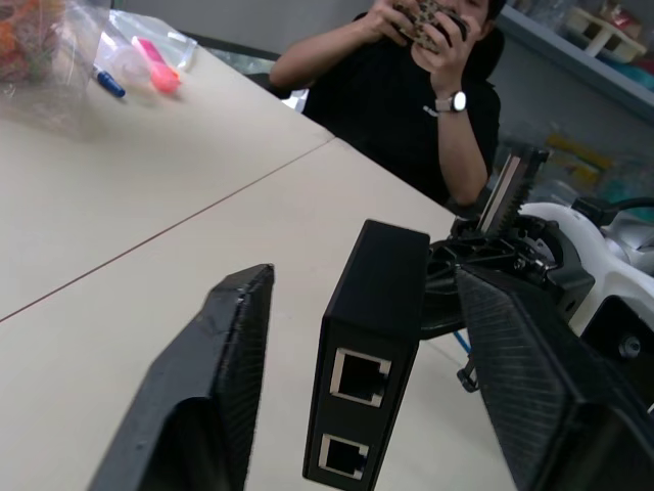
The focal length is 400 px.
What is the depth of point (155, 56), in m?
0.51
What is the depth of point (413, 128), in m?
0.89
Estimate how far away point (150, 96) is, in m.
0.46
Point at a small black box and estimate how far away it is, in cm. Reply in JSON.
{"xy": [373, 348], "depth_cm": 8.8}
